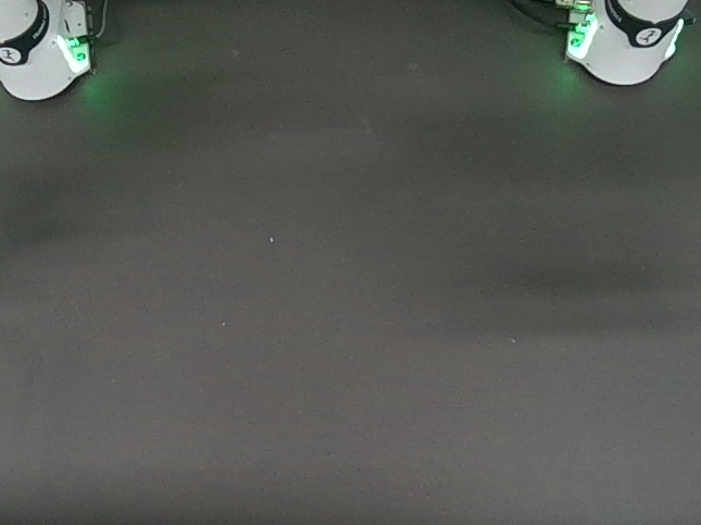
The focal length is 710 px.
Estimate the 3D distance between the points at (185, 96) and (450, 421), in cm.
72.2
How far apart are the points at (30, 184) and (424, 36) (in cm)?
73.6
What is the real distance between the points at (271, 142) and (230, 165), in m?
0.079
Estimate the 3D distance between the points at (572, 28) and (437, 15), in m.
0.236
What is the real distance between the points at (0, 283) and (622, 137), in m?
1.055
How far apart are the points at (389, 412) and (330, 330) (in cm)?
15.4
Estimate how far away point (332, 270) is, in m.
1.133
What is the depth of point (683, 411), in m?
1.024
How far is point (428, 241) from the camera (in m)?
1.142
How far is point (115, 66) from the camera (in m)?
1.284
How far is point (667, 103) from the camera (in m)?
1.211
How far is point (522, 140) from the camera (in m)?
1.196
